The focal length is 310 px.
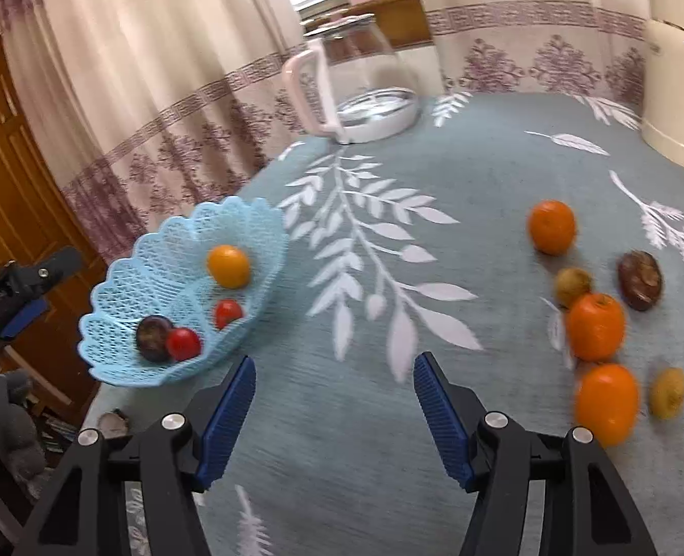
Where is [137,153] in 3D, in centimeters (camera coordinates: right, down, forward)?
(-78.7, -48.2, 95.3)

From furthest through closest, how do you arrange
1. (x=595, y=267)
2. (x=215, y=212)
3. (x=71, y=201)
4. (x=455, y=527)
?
(x=71, y=201) → (x=215, y=212) → (x=595, y=267) → (x=455, y=527)

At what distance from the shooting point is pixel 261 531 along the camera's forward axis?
128 mm

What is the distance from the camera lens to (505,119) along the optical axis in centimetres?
35.3

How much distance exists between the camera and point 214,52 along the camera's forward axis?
0.56 metres

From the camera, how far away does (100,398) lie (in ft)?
0.77

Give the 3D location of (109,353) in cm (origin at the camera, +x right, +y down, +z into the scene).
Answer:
(-20.1, 6.6, 21.2)

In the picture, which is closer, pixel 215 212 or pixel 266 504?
pixel 266 504

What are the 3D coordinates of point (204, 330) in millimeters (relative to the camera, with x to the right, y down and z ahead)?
(-118, 45, 249)

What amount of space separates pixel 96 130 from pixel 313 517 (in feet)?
4.39

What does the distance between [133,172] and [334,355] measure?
1212mm

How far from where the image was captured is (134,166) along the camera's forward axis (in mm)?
970

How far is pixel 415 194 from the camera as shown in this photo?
0.29 meters

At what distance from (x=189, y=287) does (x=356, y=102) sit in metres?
0.36

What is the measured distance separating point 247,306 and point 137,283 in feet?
0.46

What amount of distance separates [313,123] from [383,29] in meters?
0.32

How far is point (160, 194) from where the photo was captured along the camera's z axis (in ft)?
3.54

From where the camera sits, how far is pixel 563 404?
0.13 m

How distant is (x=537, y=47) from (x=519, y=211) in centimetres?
43.3

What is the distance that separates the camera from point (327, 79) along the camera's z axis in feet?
1.23

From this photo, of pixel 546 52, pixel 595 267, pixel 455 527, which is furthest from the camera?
pixel 546 52

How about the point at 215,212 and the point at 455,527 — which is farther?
the point at 215,212

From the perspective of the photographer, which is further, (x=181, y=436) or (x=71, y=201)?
(x=71, y=201)
